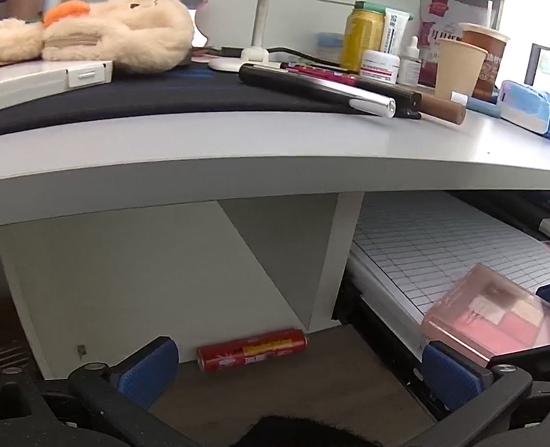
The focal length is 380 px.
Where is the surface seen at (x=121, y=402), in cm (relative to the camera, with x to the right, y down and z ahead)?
(-3.6, 4.0, 7.6)

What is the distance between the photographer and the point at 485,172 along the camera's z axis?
0.594 ft

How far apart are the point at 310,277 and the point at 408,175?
90mm

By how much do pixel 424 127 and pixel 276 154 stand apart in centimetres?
14.9

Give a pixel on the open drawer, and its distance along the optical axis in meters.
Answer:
(386, 317), 0.203 meters

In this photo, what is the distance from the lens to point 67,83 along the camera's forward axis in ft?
0.665

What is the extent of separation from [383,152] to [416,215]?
168mm

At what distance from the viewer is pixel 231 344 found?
979 mm

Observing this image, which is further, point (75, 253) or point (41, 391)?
point (75, 253)

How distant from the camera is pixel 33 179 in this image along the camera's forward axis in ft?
0.320

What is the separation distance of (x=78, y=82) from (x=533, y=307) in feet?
1.025

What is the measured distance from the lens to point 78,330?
77.7 centimetres

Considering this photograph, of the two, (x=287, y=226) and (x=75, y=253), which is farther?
(x=75, y=253)

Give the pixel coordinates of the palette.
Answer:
[502,320]

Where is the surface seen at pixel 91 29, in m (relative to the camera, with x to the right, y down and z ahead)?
(-0.135, -0.143, 0.231)

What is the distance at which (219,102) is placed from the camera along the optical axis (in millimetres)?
187

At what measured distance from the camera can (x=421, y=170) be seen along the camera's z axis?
0.527ft

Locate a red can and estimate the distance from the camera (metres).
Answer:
[253, 349], 0.977 metres

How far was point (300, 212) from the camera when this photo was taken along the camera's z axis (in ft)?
0.732

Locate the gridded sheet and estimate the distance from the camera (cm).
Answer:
(448, 240), 27.2 cm

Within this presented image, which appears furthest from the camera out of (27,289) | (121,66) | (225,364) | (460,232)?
(225,364)
